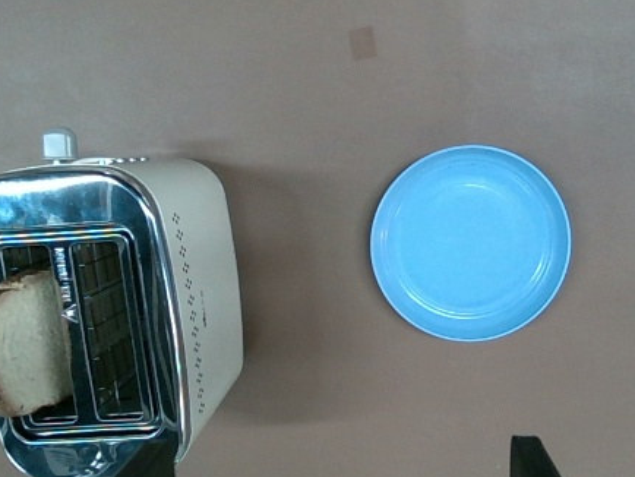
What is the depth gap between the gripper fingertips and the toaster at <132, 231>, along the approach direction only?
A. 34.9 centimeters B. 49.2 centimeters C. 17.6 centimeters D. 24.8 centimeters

D

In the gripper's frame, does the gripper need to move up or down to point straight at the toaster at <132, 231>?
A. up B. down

A

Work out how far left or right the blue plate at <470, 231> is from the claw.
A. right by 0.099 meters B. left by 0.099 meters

A

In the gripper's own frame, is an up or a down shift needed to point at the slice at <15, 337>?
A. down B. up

A

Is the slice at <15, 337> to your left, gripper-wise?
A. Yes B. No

A

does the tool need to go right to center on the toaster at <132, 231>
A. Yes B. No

B

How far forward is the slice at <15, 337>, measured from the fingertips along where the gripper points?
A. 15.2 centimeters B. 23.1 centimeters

B

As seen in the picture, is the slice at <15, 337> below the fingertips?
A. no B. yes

A

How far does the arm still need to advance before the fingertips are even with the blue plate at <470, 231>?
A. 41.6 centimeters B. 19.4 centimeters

A

